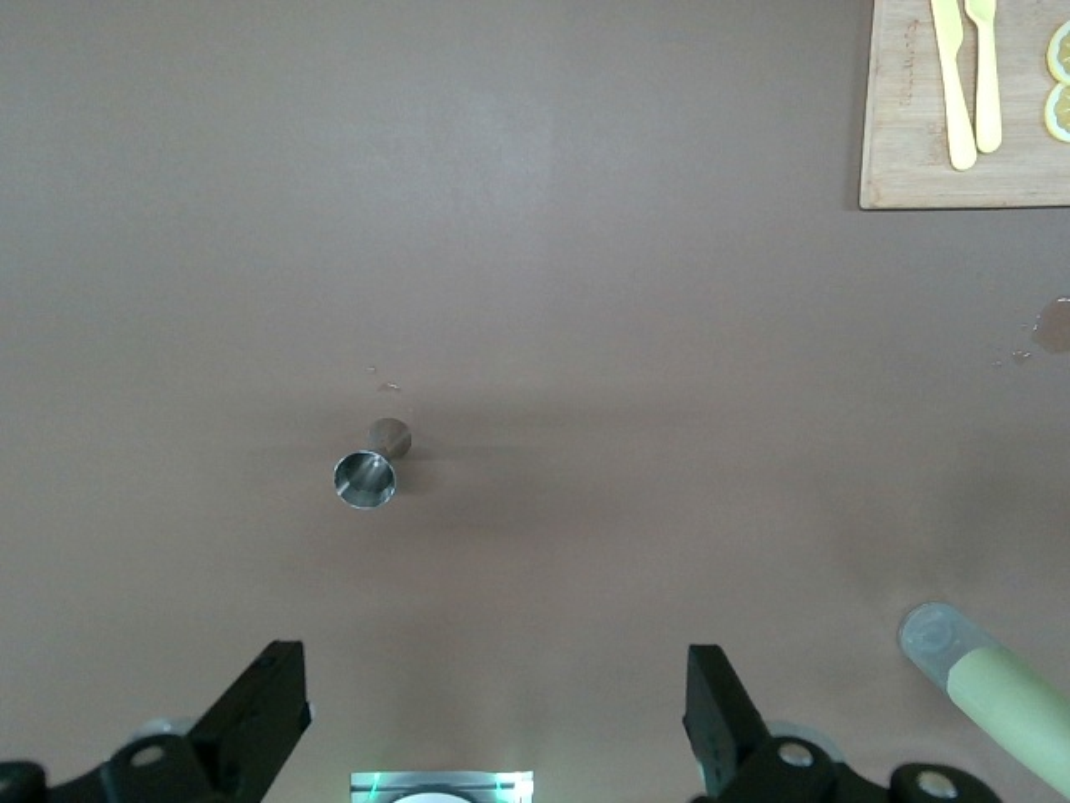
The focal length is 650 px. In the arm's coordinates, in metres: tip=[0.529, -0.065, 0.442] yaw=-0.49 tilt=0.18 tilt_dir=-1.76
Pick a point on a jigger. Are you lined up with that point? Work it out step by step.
Jigger: at (365, 480)
Where the gripper would land: (503, 353)
Offset right in the picture ~ -0.112 m
Offset up in the picture ~ -0.083 m
Picture right, in the arm's axes = (cos(yaw), sin(yaw)) = (cos(-0.49), sin(-0.49)) = (0.882, -0.471)
Picture up, in the arm's axes = (-sin(yaw), cos(yaw)) = (0.471, 0.882)
Move = offset right * picture right + offset up * picture up = -0.112 * (0.882, -0.471) + (-0.083) * (0.471, 0.882) = (-0.138, -0.020) m
New position = tip + move = (0.529, -0.065) + (-0.138, -0.020) = (0.391, -0.085) m
Length of the move = sqrt((-0.138)**2 + (-0.020)**2) = 0.139 m
Lined up (within 0.02 m)? 0.139 >= 0.02, so no
